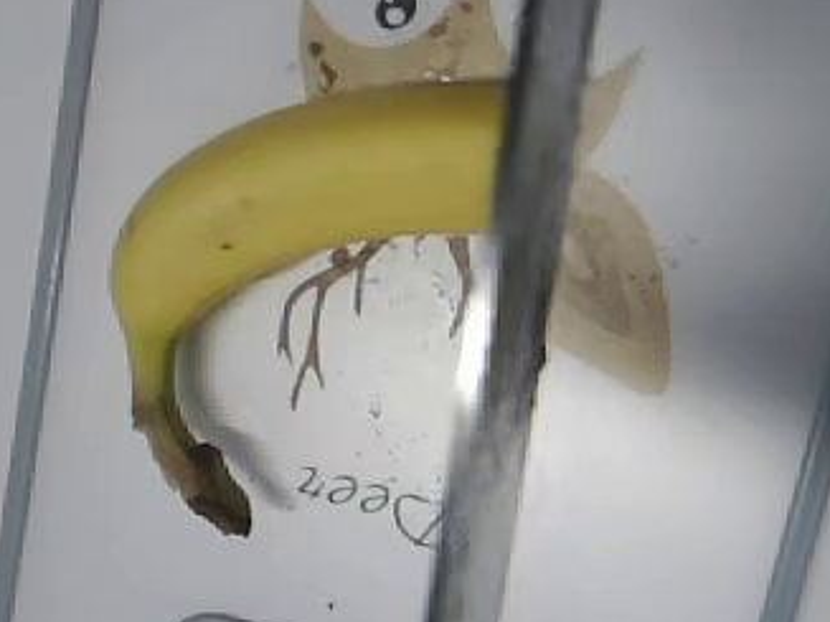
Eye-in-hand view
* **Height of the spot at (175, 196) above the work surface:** 0.033 m
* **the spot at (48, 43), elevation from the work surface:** 0.000 m
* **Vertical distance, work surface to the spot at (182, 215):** 0.034 m
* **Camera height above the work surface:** 0.326 m
